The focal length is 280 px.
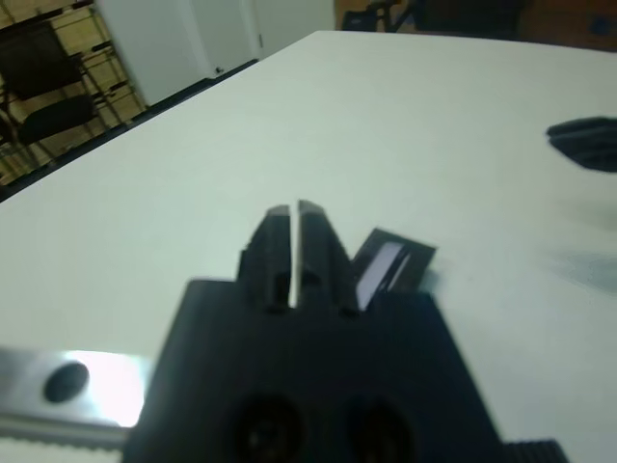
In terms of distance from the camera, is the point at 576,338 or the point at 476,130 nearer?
the point at 576,338

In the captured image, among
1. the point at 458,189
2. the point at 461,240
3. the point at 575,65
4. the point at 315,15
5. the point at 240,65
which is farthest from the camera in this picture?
the point at 240,65

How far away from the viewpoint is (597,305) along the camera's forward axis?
0.20 metres

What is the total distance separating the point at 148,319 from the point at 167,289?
0.03 metres

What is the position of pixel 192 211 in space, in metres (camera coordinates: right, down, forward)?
(-0.121, -0.026, 0.347)

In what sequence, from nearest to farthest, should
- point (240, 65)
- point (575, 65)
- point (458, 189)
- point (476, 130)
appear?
point (458, 189), point (476, 130), point (575, 65), point (240, 65)

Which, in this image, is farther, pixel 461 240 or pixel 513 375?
pixel 461 240

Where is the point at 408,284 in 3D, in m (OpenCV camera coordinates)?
(0.088, 0.039, 0.215)

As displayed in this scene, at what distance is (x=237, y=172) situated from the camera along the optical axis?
391 millimetres

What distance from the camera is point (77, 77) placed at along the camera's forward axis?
1.88m

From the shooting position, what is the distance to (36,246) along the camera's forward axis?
351 mm

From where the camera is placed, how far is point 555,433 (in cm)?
15.5

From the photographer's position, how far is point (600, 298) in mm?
201

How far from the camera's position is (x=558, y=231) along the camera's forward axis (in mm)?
246

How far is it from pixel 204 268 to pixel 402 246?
0.19 metres

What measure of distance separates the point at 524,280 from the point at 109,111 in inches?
110.04

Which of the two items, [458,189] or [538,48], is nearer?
[458,189]

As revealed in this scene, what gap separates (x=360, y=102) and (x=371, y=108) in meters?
0.03

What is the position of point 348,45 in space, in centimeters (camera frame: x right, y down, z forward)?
(13.7, -45.0, 68.4)

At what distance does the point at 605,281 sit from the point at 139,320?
0.38 metres

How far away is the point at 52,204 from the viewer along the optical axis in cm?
41.2

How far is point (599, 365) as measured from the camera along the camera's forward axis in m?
0.17

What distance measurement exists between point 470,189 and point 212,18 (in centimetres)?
289.5
